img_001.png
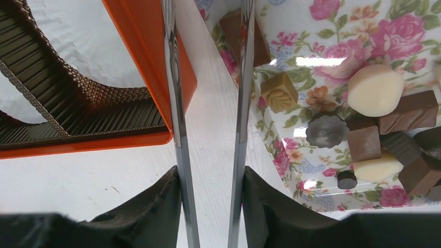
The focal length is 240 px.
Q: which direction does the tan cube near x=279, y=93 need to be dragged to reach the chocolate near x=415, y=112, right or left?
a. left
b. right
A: b
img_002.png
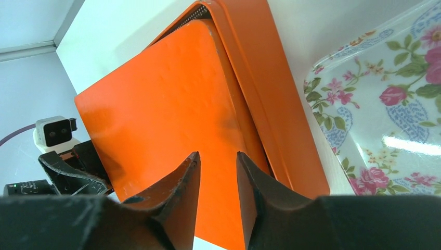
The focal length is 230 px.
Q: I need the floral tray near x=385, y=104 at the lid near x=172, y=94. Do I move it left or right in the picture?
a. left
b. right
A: a
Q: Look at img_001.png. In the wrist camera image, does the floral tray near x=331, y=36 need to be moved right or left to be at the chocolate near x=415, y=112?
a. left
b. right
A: b
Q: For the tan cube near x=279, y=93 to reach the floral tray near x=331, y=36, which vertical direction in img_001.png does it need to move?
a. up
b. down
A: a
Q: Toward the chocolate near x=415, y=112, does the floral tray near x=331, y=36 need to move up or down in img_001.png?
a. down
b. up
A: a
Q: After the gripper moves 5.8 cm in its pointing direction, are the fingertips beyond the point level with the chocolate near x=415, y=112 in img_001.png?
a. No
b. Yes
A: b
